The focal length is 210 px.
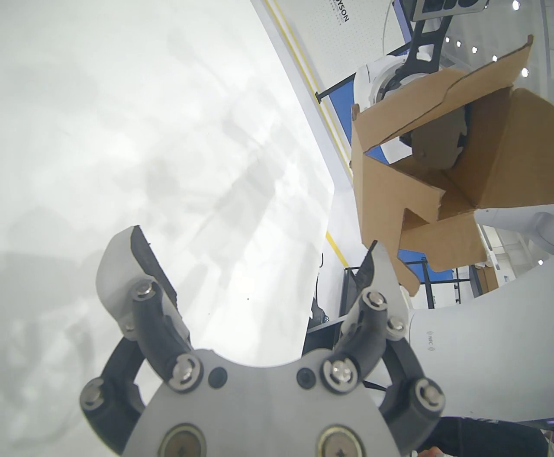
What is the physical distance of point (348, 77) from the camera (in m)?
2.39

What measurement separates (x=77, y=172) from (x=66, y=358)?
0.14 meters

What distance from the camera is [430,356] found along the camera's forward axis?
1.225 feet

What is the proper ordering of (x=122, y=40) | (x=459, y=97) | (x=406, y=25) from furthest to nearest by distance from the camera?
(x=406, y=25) > (x=122, y=40) > (x=459, y=97)

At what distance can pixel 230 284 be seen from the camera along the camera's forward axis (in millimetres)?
279

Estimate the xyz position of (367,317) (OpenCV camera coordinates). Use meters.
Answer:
(0.038, 0.032, 0.075)

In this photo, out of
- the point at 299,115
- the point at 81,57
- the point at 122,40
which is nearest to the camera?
the point at 81,57

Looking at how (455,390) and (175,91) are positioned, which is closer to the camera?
(175,91)

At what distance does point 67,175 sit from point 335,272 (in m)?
2.17

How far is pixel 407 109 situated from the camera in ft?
0.35

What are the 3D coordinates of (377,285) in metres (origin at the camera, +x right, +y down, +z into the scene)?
(0.050, 0.024, 0.091)

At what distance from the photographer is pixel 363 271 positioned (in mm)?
107

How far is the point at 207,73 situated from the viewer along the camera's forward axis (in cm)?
31.0

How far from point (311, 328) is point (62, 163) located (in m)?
0.92

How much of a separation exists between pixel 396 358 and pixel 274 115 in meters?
0.50

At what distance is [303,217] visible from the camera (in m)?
0.50

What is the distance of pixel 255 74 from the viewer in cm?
42.3

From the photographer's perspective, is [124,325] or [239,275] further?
[239,275]

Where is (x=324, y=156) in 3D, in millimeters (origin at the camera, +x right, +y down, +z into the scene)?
(736, -923, 2524)

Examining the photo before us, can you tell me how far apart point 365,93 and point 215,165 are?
243mm

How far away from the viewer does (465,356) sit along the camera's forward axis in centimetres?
33.2

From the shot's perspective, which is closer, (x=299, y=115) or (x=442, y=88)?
(x=442, y=88)

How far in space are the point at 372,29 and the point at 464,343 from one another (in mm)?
2950
